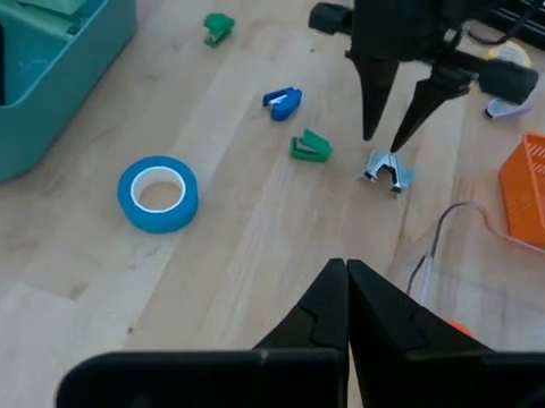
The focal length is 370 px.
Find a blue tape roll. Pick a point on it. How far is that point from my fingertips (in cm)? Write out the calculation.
Where the fingertips would meet: pixel (343, 271), depth ≈ 11.0 cm
Blue tape roll: pixel (153, 169), depth ≈ 30.6 cm
Forward = object depth - fingertip depth = 30.6 - 11.0 = 19.6 cm
Right of the fingertips ≈ -14.0 cm
Down from the fingertips ≈ -5.1 cm
Straight-line distance = √(forward² + right² + down²) = √(19.6² + (-14.0)² + (-5.1)²) = 24.6 cm
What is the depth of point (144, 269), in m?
0.296
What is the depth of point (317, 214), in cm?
35.0
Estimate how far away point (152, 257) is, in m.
0.301
